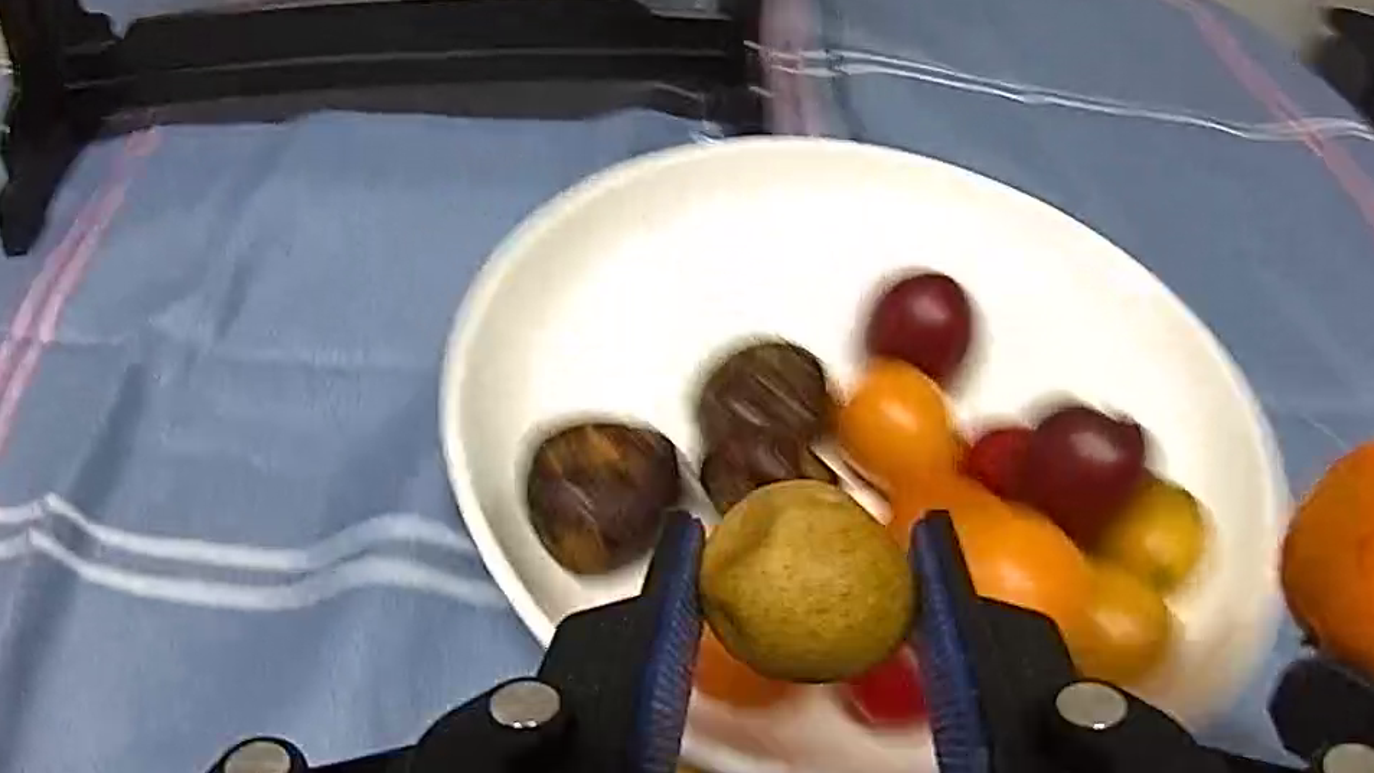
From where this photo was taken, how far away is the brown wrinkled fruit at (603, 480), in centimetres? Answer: 21.4 centimetres
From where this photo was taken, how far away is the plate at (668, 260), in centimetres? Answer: 31.0 centimetres
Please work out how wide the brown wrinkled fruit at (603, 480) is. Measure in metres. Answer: 0.039 metres
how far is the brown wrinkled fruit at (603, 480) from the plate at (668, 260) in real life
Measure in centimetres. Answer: 11.3 centimetres
